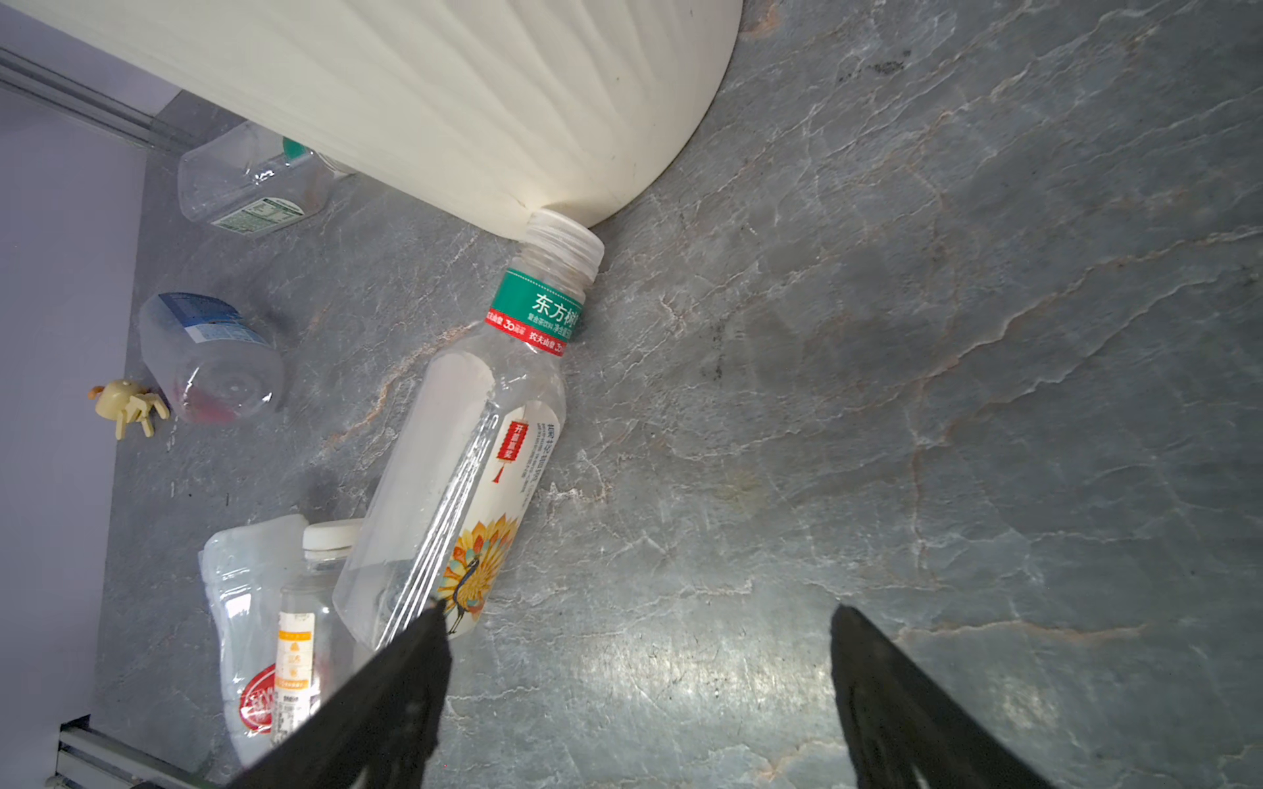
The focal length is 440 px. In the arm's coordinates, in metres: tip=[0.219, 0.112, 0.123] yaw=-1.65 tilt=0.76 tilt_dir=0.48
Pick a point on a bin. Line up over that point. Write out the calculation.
Bin: pixel (445, 89)
Going straight down, the gripper lands at: (752, 540)
Error right in the picture ≈ -0.068 m
Error up in the picture ≈ 0.147 m
Picture right, in the arm's axes = (cos(yaw), sin(yaw)) = (cos(-1.65), sin(-1.65)) = (-0.079, -0.997)
Picture up, in the arm's axes = (-sin(yaw), cos(yaw)) = (0.997, -0.079)
Move = error right × picture right + error up × picture up = -0.068 × (-0.079, -0.997) + 0.147 × (0.997, -0.079) = (0.152, 0.056) m
New position = tip + move = (0.219, 0.112) + (0.152, 0.056) = (0.371, 0.168) m
Distance to move = √(0.152² + 0.056²) = 0.162 m
Lined up to begin with (within 0.02 m)? 0.162 ≥ 0.02, so no
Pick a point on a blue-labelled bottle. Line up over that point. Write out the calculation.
Blue-labelled bottle: pixel (204, 356)
Going straight down, the gripper lands at: (752, 540)
Error right in the picture ≈ -0.381 m
Error up in the picture ≈ 0.105 m
Picture right, in the arm's axes = (cos(yaw), sin(yaw)) = (cos(-1.65), sin(-1.65)) = (-0.079, -0.997)
Picture up, in the arm's axes = (-sin(yaw), cos(yaw)) = (0.997, -0.079)
Move = error right × picture right + error up × picture up = -0.381 × (-0.079, -0.997) + 0.105 × (0.997, -0.079) = (0.135, 0.372) m
New position = tip + move = (0.219, 0.112) + (0.135, 0.372) = (0.354, 0.484) m
Distance to move = √(0.135² + 0.372²) = 0.396 m
Lined up to begin with (within 0.02 m)? 0.396 ≥ 0.02, so no
